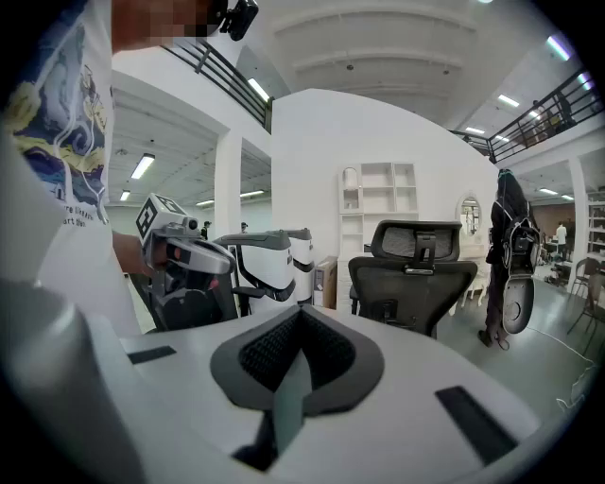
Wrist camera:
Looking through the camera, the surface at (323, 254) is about 2.0 meters away.
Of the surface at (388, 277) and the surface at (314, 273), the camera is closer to the surface at (388, 277).
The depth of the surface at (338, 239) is 1.9 meters.
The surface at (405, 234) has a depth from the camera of 0.4 meters.
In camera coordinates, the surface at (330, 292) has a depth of 1.5 meters.
